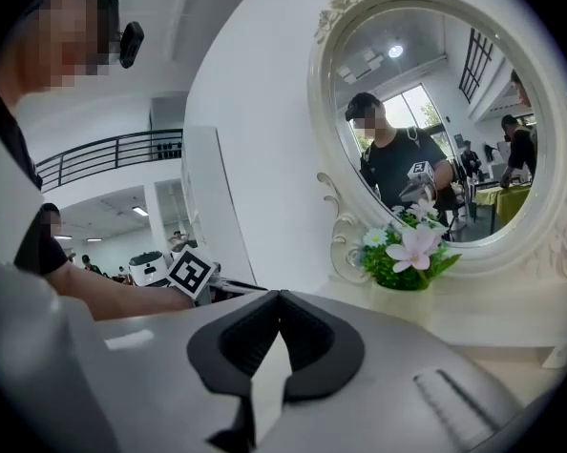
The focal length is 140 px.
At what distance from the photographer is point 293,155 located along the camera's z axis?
450 mm

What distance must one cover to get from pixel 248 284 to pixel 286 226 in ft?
1.09

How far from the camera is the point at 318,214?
1.458ft

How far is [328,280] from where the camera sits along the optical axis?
44.1 cm

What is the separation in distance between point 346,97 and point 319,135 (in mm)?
120

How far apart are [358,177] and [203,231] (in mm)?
912

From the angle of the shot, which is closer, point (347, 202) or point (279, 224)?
point (347, 202)

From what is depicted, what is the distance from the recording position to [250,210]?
0.81 meters

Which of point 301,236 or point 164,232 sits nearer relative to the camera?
point 301,236

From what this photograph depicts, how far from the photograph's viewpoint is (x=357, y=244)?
1.059ft

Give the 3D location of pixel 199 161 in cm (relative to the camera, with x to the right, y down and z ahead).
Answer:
(-59.0, -45.6, 87.1)

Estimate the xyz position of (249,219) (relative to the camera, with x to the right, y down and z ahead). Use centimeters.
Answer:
(-20.4, -4.0, 85.1)

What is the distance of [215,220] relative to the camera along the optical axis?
92.2 centimetres

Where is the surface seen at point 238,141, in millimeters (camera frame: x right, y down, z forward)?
(-257, -484, 721)

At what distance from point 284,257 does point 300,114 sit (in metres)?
0.57

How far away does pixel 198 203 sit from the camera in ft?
2.81

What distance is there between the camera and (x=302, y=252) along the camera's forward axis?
1.821 ft

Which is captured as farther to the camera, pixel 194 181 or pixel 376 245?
pixel 194 181

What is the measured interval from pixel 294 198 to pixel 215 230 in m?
0.66

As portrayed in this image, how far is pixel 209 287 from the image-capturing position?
21.9 cm

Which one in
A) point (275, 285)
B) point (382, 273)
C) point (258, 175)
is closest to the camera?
point (382, 273)

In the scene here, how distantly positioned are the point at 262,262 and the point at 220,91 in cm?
126.7

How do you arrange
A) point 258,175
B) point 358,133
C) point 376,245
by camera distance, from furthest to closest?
point 258,175, point 358,133, point 376,245
